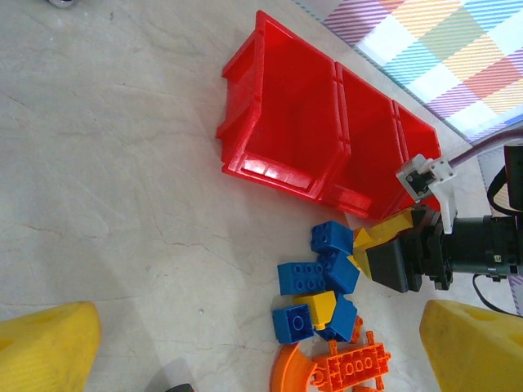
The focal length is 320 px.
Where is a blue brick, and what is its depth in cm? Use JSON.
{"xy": [331, 236], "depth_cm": 36.7}
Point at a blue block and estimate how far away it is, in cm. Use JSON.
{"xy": [292, 322], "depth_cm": 30.9}
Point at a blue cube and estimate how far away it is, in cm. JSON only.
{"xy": [340, 328], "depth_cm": 33.1}
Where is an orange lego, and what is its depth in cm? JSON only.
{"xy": [341, 371], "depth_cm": 32.7}
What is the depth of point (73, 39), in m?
0.296
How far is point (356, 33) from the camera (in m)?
0.632
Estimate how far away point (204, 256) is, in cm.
30.2
